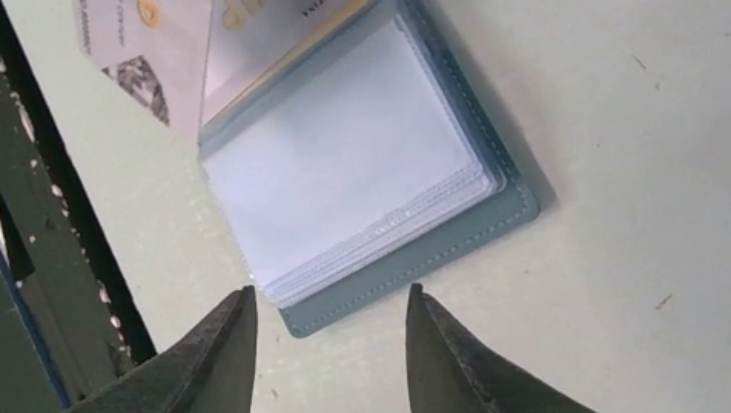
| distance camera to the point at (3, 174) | 31.6 cm |
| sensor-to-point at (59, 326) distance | 32.1 cm |
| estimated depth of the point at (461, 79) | 20.8 cm |
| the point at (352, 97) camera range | 21.5 cm |
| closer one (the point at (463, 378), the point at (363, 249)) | the point at (463, 378) |
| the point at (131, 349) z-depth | 30.5 cm |
